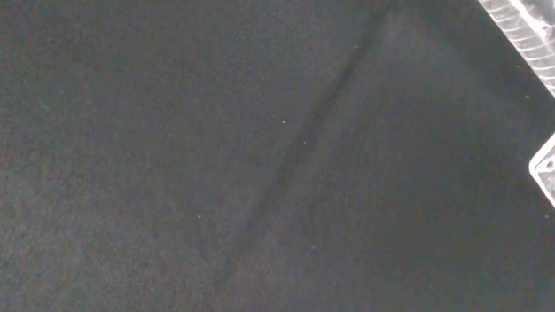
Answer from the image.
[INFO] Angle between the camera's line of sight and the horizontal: 65°
